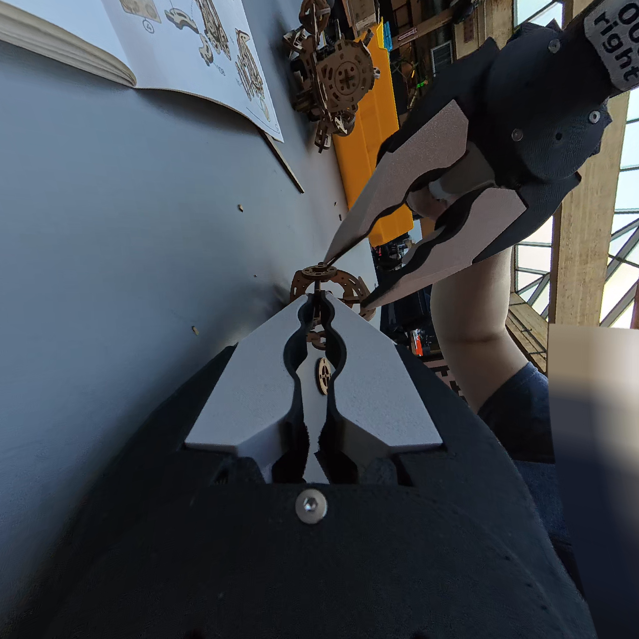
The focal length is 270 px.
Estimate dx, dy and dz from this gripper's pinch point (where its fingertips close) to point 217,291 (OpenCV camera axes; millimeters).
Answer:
(-44, 2, -36)

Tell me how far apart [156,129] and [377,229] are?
410 millimetres

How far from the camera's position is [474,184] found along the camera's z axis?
0.172m

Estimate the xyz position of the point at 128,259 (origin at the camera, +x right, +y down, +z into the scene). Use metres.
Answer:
(-0.058, -0.018, 0.081)

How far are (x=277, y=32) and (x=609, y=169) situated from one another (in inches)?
186.55

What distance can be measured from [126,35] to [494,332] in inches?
16.92

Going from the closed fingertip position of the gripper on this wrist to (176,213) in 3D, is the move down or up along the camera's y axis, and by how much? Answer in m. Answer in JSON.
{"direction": "up", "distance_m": 0.026}

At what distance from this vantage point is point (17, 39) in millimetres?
63

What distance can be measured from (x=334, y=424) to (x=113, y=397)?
59 millimetres

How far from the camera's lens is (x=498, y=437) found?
0.368 meters

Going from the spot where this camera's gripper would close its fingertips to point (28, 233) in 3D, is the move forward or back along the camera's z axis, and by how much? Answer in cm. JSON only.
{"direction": "back", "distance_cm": 9.3}

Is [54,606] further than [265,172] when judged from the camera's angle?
No

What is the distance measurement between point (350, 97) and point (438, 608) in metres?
0.350

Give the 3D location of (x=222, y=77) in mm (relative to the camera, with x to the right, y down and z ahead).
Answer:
(-47, -117, 129)

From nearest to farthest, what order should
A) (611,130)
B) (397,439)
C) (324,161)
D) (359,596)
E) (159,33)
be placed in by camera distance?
(359,596), (397,439), (159,33), (324,161), (611,130)

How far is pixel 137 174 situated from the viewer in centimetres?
8.9

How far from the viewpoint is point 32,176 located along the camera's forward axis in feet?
0.205

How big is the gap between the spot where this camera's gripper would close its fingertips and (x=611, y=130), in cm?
483.5

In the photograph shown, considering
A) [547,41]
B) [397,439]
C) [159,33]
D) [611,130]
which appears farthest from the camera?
[611,130]

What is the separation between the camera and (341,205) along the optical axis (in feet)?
1.391

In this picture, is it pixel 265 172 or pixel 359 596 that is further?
pixel 265 172

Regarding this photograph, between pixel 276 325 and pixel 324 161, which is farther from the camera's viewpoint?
pixel 324 161

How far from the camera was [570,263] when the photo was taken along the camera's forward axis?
11.947 ft

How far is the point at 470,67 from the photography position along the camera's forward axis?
13.3 centimetres

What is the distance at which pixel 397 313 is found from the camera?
297.2cm

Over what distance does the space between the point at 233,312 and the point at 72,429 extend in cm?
7.1

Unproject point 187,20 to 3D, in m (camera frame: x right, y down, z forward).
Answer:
(-0.055, -0.125, 0.112)
